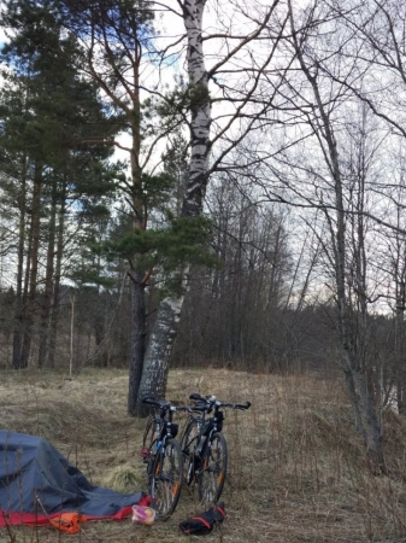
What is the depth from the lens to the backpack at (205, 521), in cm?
442.2
